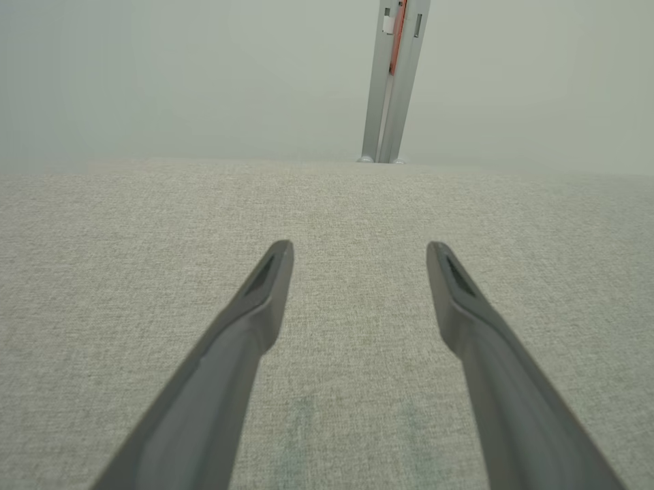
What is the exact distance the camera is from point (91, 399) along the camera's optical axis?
0.150 meters

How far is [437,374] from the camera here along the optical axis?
0.164 meters

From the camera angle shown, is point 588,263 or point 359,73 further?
point 359,73

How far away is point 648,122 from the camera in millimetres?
671

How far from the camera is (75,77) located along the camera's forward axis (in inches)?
21.56

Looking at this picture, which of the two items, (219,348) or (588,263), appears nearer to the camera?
(219,348)

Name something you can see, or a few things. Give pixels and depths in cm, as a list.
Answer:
- slim grey metal post [390,82]: 59.2 cm
- plain pale wall [118,69]: 54.6 cm

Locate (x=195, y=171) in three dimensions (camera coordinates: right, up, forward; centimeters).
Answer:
(-12.6, 7.1, 32.5)

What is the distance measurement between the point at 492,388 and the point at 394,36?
621 mm

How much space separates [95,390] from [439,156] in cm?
68.2

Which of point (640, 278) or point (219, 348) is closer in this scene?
point (219, 348)

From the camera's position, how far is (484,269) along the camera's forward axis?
224 millimetres

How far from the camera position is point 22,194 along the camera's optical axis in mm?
276

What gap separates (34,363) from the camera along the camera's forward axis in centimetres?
16.0

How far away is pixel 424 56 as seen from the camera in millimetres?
560

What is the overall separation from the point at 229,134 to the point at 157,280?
0.491m

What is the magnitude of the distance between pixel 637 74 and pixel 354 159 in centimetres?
60.7

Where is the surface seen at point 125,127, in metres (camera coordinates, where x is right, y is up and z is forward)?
(-0.363, 0.212, 0.605)
